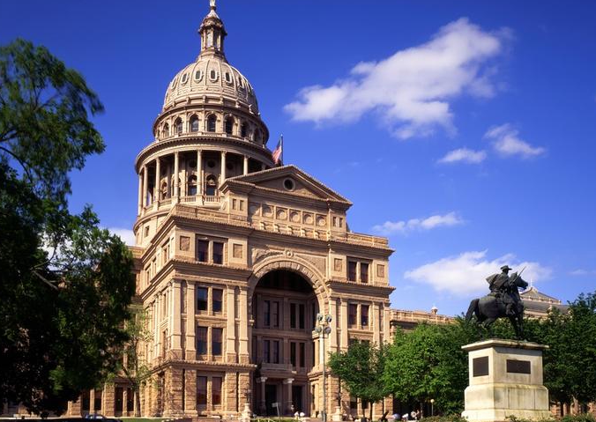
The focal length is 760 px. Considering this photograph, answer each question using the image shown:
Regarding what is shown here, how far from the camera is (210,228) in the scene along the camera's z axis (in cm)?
7516

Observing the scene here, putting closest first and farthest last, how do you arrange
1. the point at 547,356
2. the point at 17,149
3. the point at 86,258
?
the point at 17,149
the point at 86,258
the point at 547,356

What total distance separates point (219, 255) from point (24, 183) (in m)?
45.8

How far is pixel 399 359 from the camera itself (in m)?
66.1

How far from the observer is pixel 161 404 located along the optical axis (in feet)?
242

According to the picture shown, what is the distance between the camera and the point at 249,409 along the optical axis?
7029cm

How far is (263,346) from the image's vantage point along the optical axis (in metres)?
79.6

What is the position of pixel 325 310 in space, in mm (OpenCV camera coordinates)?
(2933, 10525, 79977)

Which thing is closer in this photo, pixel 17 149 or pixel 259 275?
pixel 17 149

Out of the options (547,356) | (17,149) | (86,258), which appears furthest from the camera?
(547,356)

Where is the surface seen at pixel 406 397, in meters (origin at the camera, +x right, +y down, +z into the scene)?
(9.59, 16.60, 67.23)

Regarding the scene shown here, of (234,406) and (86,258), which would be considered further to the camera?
(234,406)

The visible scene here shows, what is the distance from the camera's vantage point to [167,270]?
74.1m

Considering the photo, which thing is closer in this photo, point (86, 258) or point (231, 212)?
point (86, 258)

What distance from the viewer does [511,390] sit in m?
30.3

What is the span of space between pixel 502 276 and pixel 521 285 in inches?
40.0

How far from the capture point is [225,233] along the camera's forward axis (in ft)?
249

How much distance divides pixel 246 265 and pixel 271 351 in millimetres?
10521

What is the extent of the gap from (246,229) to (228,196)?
3876 millimetres

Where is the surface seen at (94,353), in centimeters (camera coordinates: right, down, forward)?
(-997, 701, 3719)

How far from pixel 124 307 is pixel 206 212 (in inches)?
1437

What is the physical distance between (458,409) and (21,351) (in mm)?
35823

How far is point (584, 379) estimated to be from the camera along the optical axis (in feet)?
195
